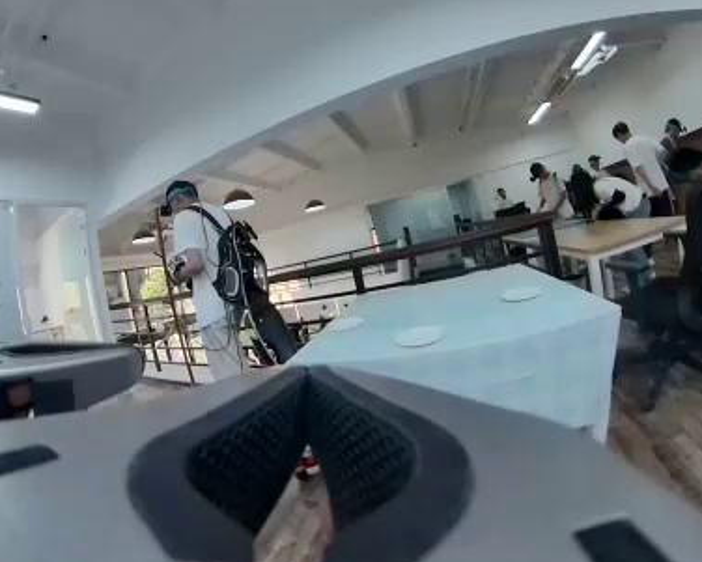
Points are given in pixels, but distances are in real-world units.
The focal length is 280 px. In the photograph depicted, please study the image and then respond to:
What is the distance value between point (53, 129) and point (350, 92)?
3962mm

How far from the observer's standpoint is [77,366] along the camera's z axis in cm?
10.6

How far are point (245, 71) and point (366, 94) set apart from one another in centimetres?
116.2

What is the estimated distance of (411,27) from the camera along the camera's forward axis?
1.507m

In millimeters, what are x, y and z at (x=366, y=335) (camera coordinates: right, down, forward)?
(59, 199, 1055)

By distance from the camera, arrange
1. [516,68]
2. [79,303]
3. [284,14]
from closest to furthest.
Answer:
[284,14]
[79,303]
[516,68]

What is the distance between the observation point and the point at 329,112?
1.933 metres

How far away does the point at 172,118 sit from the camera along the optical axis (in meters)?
2.247

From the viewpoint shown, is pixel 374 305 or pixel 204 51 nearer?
pixel 374 305

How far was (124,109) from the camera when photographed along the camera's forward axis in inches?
97.57

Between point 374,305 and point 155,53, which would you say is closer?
point 374,305

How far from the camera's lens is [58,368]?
0.098 m

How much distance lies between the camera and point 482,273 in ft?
5.225

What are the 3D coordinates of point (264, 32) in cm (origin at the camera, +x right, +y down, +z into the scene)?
(-71.2, -217.8, 181.1)

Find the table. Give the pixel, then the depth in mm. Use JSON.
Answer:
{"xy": [486, 331], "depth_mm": 822}

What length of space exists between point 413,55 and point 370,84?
1.211 feet

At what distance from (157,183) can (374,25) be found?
2.565 meters

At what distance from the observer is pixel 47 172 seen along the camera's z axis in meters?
2.141
